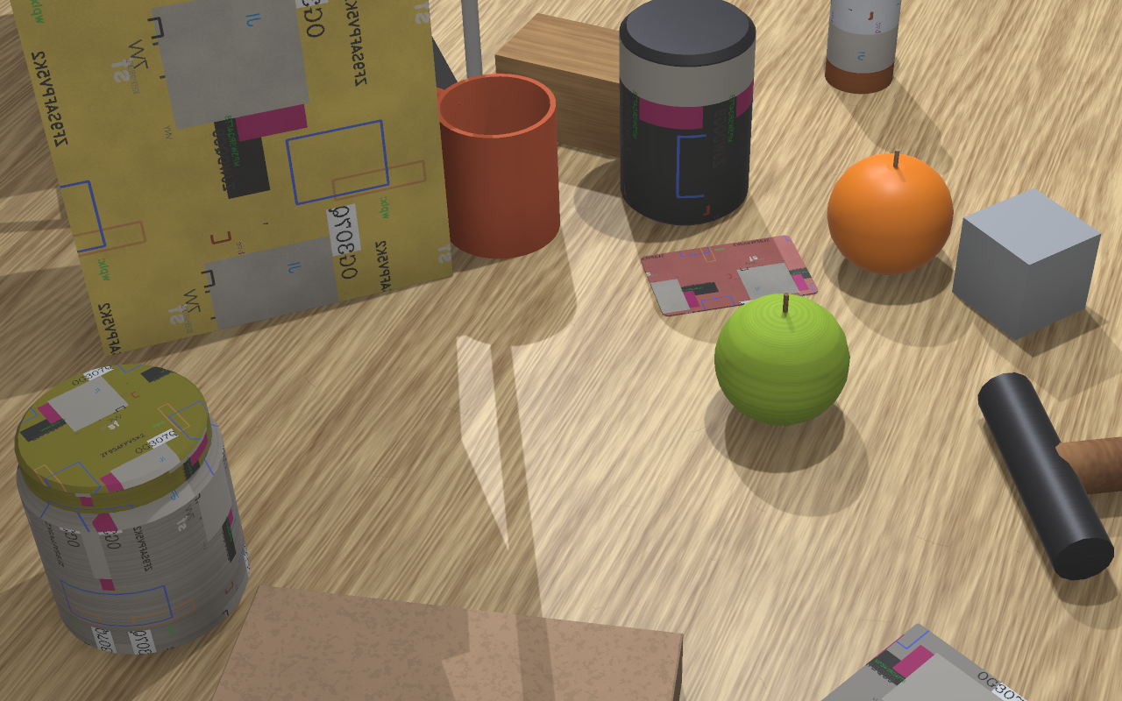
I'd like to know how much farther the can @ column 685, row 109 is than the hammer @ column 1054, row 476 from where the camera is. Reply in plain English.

14.6 cm behind.

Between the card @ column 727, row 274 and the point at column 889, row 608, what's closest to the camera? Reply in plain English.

Looks like the point at column 889, row 608.

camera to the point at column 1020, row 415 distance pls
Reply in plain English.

Looks like 77.9 cm.

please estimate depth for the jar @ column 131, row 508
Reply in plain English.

Its depth is about 66.2 cm.

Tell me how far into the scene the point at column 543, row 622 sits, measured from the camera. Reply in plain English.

Its depth is about 68.3 cm.

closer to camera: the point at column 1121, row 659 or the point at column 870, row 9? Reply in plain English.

The point at column 1121, row 659 is nearer.

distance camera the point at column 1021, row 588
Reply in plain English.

I'd estimate 73.2 cm.

